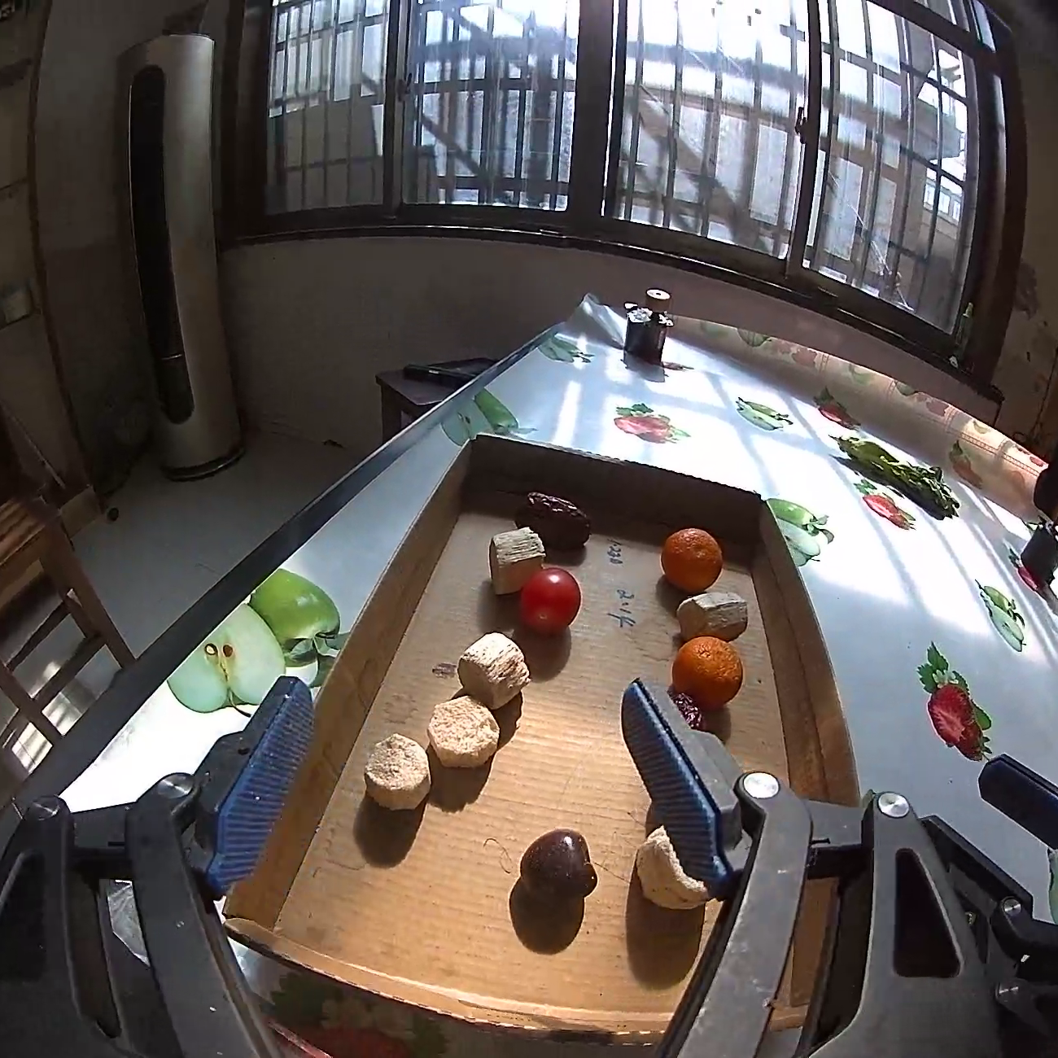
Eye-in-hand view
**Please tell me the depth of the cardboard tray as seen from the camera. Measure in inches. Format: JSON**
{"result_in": 5.5}

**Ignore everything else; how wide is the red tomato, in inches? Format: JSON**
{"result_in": 1.1}

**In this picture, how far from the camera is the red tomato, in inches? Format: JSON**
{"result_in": 8.8}

